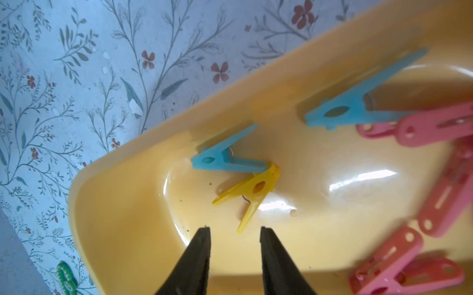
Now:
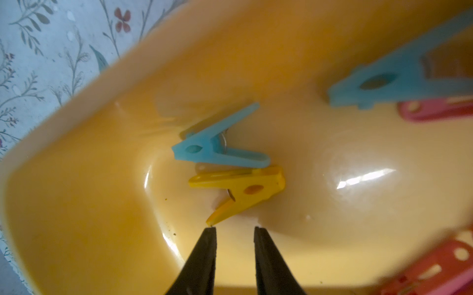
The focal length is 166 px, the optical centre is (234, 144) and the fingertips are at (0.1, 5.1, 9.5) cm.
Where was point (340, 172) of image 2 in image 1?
[318, 176]
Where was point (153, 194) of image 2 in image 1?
[169, 196]
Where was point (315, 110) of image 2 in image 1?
[298, 128]
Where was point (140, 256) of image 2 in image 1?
[160, 248]
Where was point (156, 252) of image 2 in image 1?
[173, 246]
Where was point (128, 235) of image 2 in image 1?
[151, 230]
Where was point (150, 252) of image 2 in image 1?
[168, 245]
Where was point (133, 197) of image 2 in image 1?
[153, 198]
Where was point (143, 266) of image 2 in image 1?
[163, 256]
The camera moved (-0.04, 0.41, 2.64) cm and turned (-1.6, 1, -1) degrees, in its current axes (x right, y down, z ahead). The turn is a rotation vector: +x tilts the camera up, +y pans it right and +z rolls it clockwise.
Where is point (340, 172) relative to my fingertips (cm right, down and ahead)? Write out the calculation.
In image 1: (318, 176)
Lens distortion: small
Corrected for the turn = (318, 176) rotated by (1.6, -1, 1) degrees = (313, 172)
Parallax in x = 313 - 340 = -27 px
Pixels from centre = 313 - 234 = 79 px
Depth = (focal length * move right - pixels from centre * move ahead) / parallax = (166 * (-0.04) - 79 * 2.64) / (-27) = (-6.64 - 208.56) / (-27) = -215.2 / (-27) = 8.0 cm
Right of the camera = (x - centre x) * depth / focal length = (340 - 234) * 8.0 / 166 = 5.1 cm
Down from the camera = (y - centre y) * depth / focal length = (172 - 144) * 8.0 / 166 = 1.3 cm
Offset = (right, down, depth) - fingertips = (5.1, 1.3, 8.0) - (0.1, 5.1, 9.5) = (5.0, -3.8, -1.5) cm
If I closed now, would that point be between the fingertips? no
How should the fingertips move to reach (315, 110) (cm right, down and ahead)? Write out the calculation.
In image 1: (298, 128)
Lens distortion: small
Corrected for the turn = (298, 128) rotated by (1.6, -1, 1) degrees = (295, 125)
Parallax in x = 295 - 315 = -20 px
Pixels from centre = 295 - 234 = 61 px
Depth = (focal length * move right - pixels from centre * move ahead) / parallax = (166 * (-0.04) - 61 * 2.64) / (-20) = (-6.64 - 161.04) / (-20) = -167.68 / (-20) = 8.4 cm
Right of the camera = (x - centre x) * depth / focal length = (315 - 234) * 8.4 / 166 = 4.1 cm
Down from the camera = (y - centre y) * depth / focal length = (110 - 144) * 8.4 / 166 = -1.7 cm
Offset = (right, down, depth) - fingertips = (4.1, -1.7, 8.4) - (0.1, 5.1, 9.5) = (4.0, -6.8, -1.1) cm
If I closed now, would that point be between the fingertips? no
